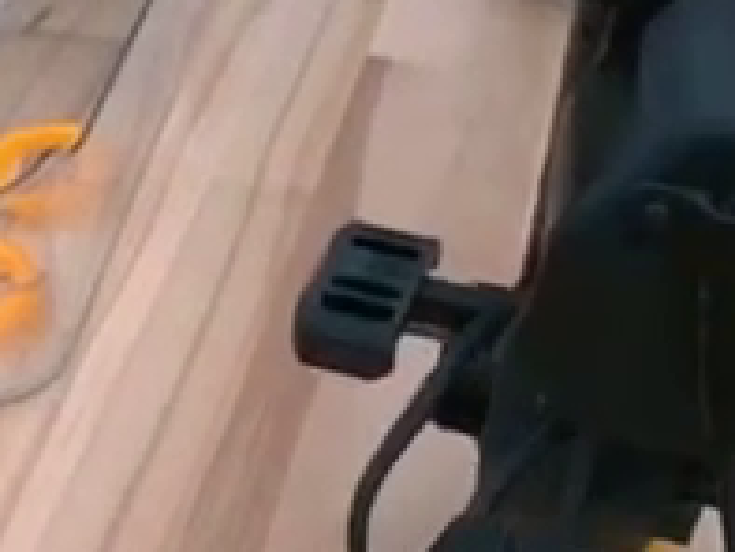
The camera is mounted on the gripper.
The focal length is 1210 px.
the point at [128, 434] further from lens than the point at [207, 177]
no
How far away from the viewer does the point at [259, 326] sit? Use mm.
479mm
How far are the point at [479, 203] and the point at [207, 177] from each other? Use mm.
121mm
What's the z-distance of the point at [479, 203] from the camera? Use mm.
539mm
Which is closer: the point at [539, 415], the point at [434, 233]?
the point at [539, 415]
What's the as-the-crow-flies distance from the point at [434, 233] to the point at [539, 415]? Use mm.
278mm
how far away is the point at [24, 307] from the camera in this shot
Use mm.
477mm
